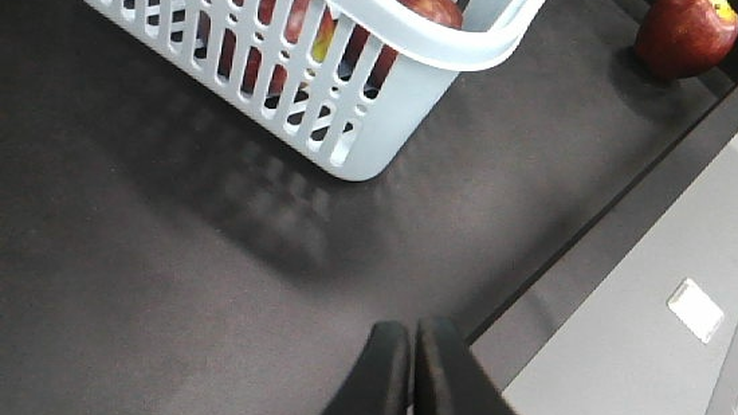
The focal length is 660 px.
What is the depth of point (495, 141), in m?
0.490
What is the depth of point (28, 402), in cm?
27.9
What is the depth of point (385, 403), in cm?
8.6
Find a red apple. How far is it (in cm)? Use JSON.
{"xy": [690, 28], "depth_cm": 56.6}
